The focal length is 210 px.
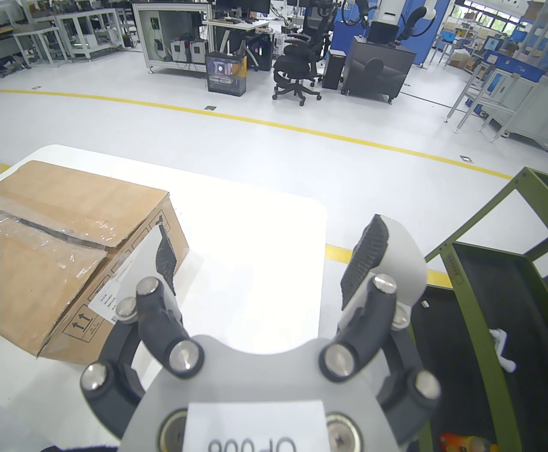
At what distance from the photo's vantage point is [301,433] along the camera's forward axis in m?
0.042

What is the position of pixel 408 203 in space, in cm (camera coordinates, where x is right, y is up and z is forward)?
(108.9, 11.3, 153.0)

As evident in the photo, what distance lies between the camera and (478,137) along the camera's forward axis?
252.3 centimetres

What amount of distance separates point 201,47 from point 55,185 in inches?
132.74

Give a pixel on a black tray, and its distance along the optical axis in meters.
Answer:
[483, 308], 0.557 meters

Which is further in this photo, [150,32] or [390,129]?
[150,32]

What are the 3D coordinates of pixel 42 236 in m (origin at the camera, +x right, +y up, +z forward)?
(-0.299, -0.025, 0.257)

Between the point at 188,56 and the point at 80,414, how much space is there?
12.290ft

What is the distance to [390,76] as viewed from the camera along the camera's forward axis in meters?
2.627

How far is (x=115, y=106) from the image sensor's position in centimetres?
225.4

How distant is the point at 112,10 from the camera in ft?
11.397

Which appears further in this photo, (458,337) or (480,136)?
(480,136)

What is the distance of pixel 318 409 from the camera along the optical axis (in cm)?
4.6

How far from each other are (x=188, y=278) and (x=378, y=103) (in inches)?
137.25

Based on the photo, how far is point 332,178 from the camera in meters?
1.653

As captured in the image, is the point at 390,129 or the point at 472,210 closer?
the point at 472,210

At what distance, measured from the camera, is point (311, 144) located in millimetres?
1978

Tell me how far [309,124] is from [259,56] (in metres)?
2.096

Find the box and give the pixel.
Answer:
(64, 240)
